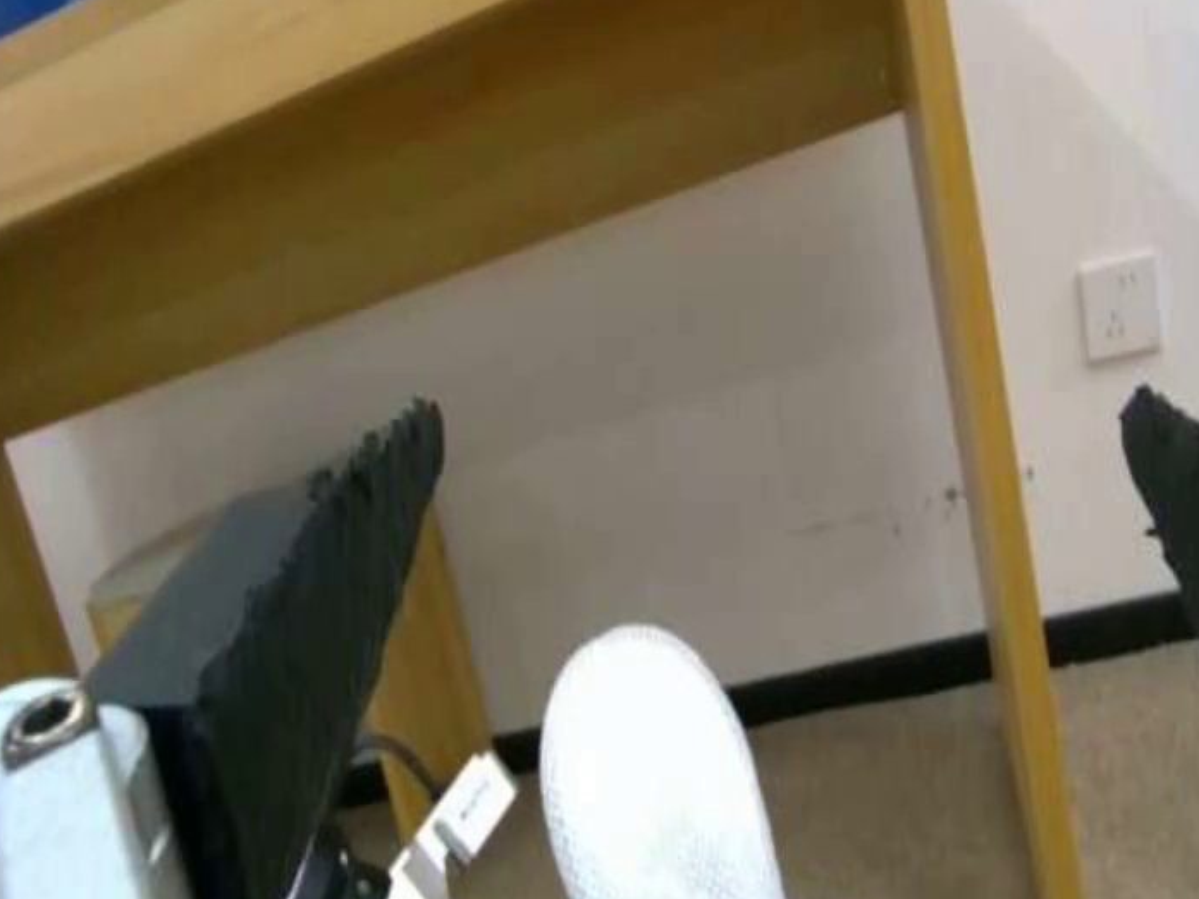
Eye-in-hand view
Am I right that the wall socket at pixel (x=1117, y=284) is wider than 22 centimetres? no
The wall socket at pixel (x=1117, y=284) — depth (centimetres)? Maybe 101.8 centimetres.
